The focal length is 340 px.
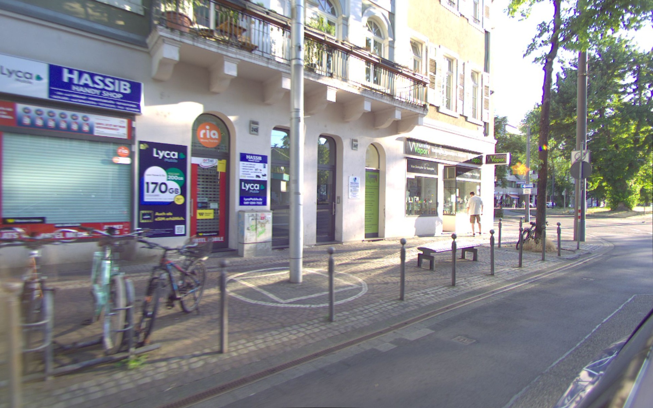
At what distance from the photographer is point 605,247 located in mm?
11402

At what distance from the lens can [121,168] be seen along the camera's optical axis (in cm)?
691

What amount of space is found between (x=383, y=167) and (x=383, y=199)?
1109mm

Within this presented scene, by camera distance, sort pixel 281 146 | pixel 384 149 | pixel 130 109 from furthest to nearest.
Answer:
pixel 384 149, pixel 281 146, pixel 130 109

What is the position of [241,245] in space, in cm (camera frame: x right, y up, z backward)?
(-199, -108, -833)

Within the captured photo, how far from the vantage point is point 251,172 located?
8695 mm

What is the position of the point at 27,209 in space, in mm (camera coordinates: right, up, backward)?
(-5252, -161, -6024)

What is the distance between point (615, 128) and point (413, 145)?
41.5 meters

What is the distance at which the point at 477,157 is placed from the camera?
15991 mm

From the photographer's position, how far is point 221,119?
8700 millimetres

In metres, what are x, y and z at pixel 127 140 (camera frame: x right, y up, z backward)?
(-4.00, 1.18, -6.92)

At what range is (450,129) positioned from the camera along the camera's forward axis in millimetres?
14575

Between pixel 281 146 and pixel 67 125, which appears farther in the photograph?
pixel 281 146

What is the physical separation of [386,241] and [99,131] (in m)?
8.34

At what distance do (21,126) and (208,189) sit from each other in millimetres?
3763

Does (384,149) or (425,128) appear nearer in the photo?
(384,149)

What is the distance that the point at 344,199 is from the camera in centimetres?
1078

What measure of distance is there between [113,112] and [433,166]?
11.2m

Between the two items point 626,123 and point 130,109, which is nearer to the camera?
point 130,109

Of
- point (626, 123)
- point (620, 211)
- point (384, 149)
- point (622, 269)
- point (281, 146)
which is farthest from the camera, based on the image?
point (620, 211)

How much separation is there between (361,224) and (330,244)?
1.63 m

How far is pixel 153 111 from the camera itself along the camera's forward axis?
725 centimetres

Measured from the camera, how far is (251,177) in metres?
8.68
